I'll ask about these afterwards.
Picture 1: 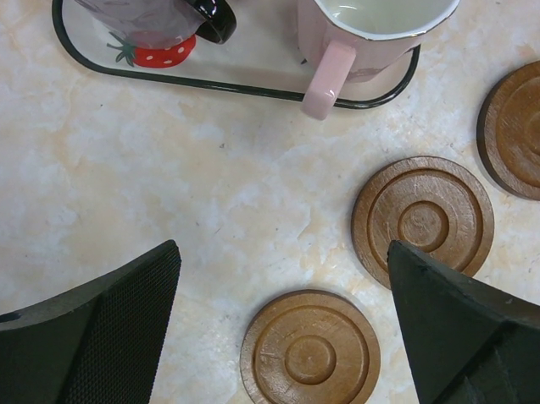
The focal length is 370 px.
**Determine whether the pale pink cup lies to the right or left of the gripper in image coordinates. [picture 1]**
right

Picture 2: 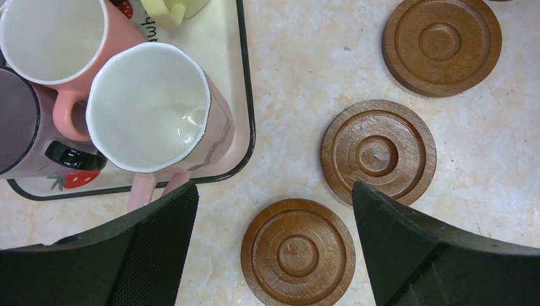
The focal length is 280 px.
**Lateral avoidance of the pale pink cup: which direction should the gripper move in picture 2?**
right

